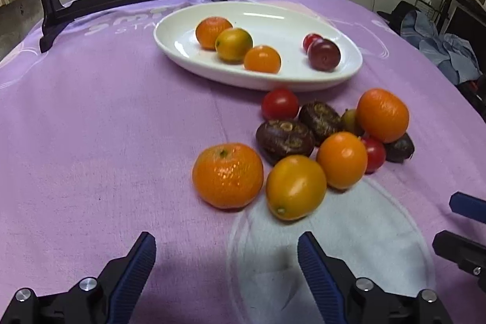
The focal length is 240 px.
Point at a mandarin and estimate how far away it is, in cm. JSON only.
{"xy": [227, 175], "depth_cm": 13.5}
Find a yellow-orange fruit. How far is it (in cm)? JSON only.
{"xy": [295, 187], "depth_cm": 13.1}
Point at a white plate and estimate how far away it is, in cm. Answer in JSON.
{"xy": [308, 84], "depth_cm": 18.8}
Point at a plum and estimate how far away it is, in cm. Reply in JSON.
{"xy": [324, 54], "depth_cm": 22.7}
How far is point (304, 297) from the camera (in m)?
0.122
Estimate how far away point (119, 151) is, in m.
0.175
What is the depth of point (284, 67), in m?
0.246
